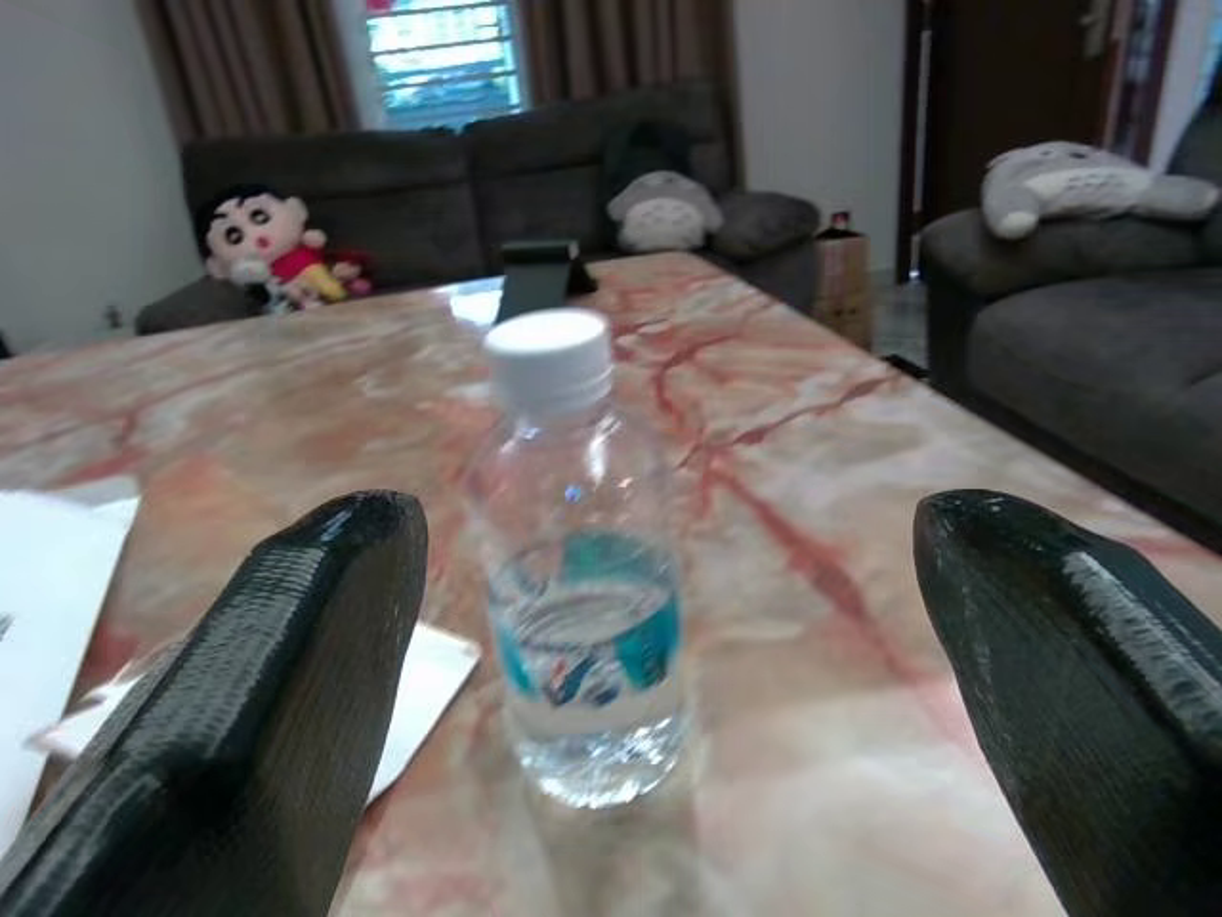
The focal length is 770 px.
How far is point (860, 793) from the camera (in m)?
0.216
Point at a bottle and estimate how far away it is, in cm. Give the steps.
Position in the image: (566, 486)
Opposite edges: (487, 573), (670, 542)
Size in pixels = √((670 − 487)² + (573 − 542)²) = 186 px
Actual size ≈ 4.8 cm
Depth = focal length × actual size ÷ size in pixels = 770 × 4.8 ÷ 186 = 19.9 cm
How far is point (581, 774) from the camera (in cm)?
21.6
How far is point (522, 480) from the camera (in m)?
0.184
